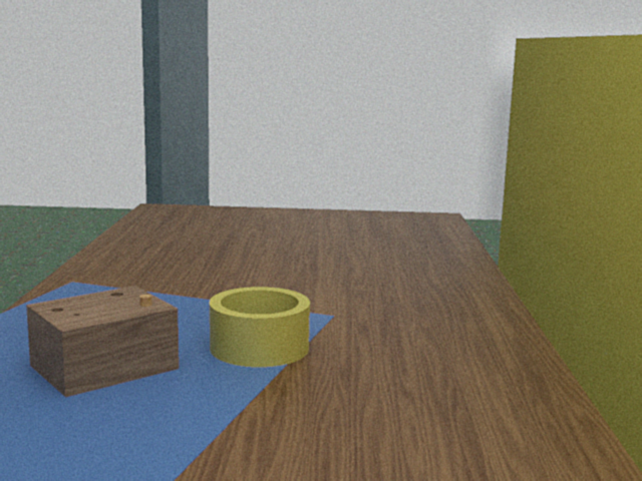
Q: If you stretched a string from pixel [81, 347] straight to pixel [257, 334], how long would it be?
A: 15.6 centimetres
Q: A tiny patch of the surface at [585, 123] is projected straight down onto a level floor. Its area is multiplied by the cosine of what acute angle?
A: 90°
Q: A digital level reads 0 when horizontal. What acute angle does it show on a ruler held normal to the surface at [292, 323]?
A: 0°
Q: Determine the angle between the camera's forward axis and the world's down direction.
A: 76°
